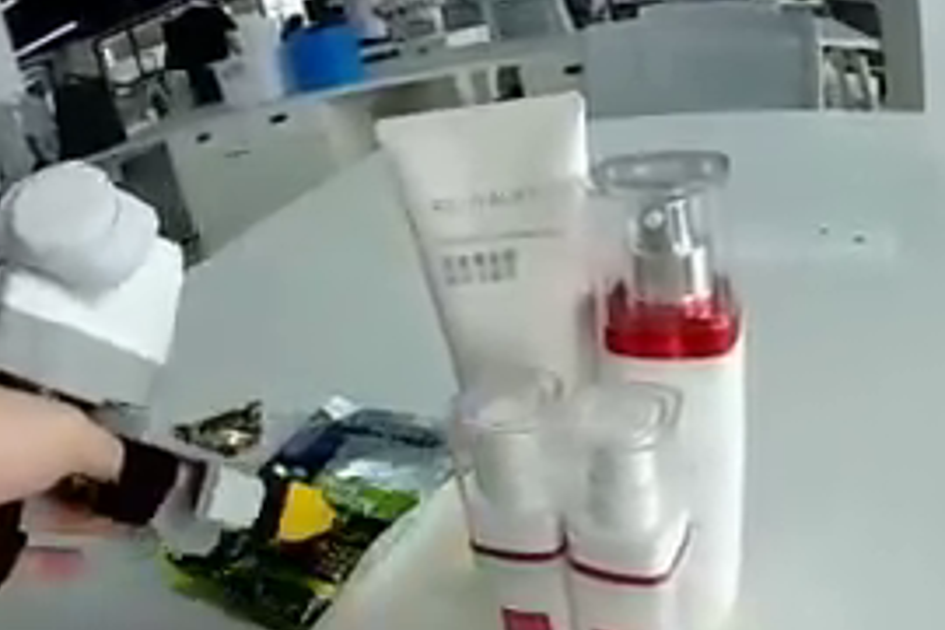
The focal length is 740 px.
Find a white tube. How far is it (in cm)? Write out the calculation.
Position in the image: (491, 236)
Endpoints: (422, 252), (585, 236)
Size in the image = sqrt((585 - 422)^2 + (252 - 236)^2) = 164 px
Physical size ≈ 4.8 cm
Distance = focal length * physical size / size in the image = 740 * 4.8 / 164 = 21.7 cm
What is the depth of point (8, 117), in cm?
312.8
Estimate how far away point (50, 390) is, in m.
0.211
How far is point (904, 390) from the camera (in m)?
0.336
